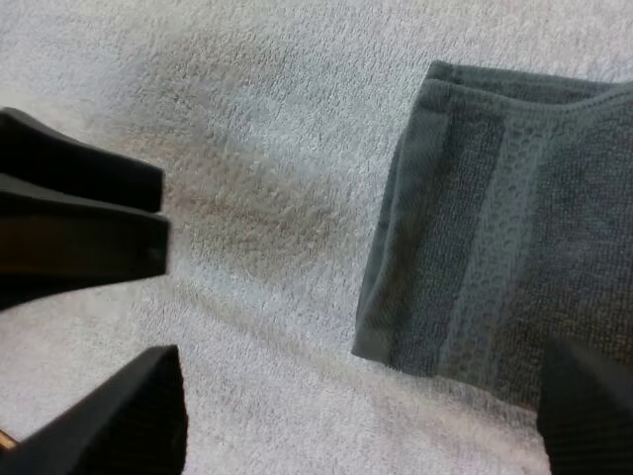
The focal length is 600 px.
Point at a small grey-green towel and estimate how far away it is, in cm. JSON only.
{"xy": [501, 247], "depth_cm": 29.0}
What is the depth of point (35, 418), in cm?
43.7
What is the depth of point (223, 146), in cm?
39.7
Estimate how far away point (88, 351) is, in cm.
42.3
